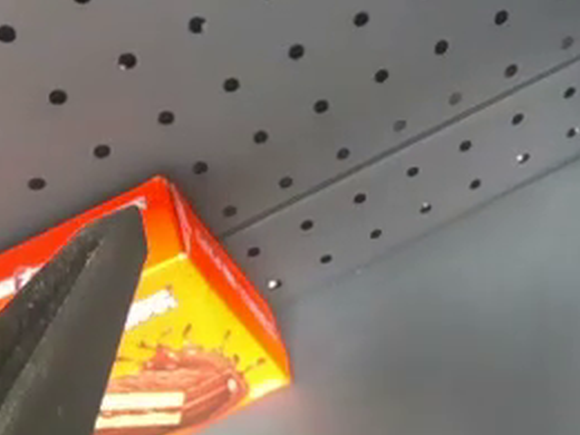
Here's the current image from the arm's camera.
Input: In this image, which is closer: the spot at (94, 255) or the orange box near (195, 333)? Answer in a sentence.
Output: That's the spot at (94, 255).
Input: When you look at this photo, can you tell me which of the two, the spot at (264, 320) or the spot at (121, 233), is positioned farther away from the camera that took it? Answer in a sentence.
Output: It's the spot at (264, 320).
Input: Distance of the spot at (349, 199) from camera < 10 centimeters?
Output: No
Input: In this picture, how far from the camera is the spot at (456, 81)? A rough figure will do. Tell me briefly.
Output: Close to 28 centimeters.
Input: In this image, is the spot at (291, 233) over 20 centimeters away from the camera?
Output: Yes
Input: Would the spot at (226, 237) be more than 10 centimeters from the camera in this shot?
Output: Yes
